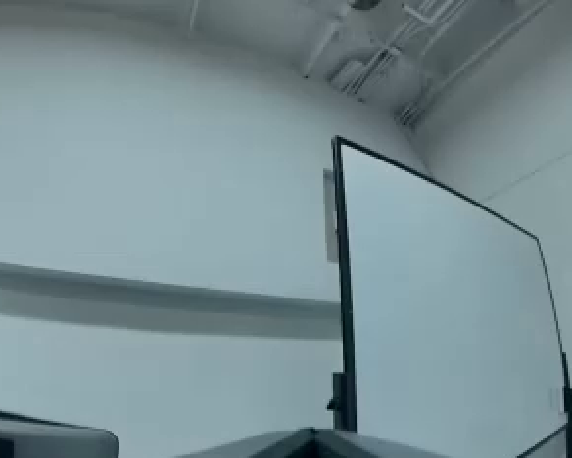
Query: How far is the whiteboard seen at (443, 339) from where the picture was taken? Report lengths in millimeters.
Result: 614 mm from the camera.
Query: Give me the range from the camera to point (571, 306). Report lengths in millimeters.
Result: Approximately 1005 mm.
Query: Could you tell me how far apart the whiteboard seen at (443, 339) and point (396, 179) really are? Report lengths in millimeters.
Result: About 444 mm apart.
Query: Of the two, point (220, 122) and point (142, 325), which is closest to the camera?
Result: Point (142, 325).
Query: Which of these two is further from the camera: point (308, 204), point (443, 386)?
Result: Point (308, 204) is further away.
